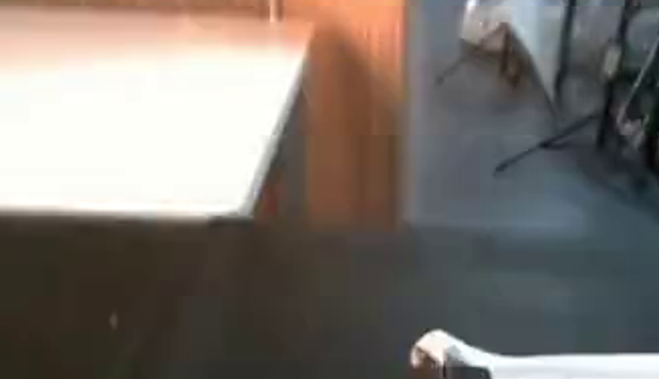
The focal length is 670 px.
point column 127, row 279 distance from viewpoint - 42.0 cm.
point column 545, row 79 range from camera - 322.2 cm.
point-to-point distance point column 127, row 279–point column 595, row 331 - 28.0 cm.
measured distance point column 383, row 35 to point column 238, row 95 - 26.3 cm.
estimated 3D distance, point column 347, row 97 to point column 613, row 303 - 65.2 cm.
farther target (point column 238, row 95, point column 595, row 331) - Point column 238, row 95.
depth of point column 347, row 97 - 98.5 cm.
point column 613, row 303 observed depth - 38.2 cm.
